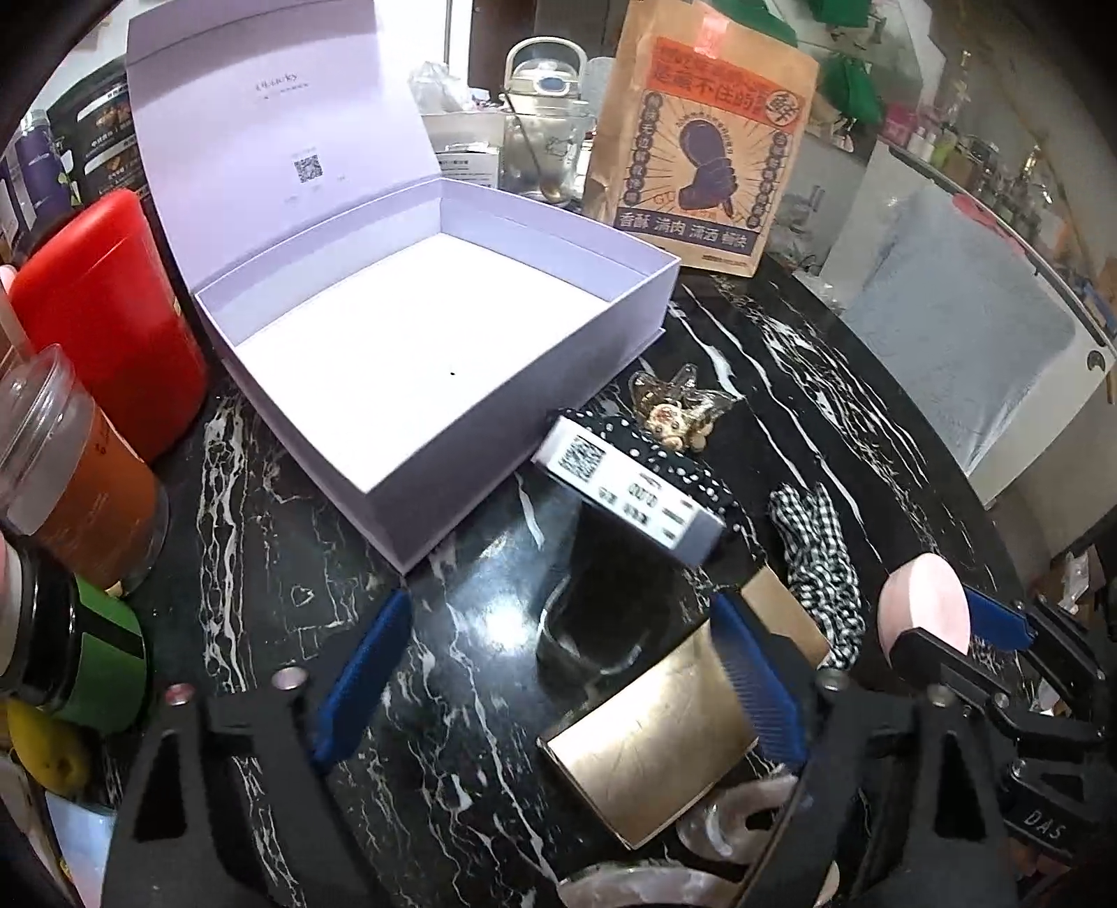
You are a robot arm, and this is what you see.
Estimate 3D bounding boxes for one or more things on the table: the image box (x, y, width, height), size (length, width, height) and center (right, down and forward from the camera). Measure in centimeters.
- small plastic wrapped trinket: [629, 363, 107, 90], [4.6, 4.5, 3.3], [5.3, -1.8, 20.9] cm

